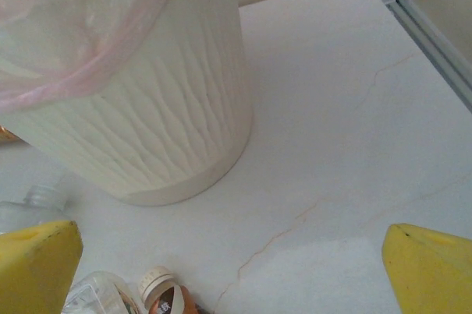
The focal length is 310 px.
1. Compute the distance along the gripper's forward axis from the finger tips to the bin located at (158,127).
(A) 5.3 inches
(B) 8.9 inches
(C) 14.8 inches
(A)
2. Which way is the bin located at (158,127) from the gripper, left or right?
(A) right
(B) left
(B)
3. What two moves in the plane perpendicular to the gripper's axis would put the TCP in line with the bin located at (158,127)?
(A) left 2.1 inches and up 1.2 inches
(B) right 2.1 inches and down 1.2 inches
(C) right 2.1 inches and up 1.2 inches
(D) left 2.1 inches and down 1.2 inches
(D)
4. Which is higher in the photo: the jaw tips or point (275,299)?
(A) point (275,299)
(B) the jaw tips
(B)
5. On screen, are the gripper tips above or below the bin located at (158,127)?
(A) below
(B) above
(A)
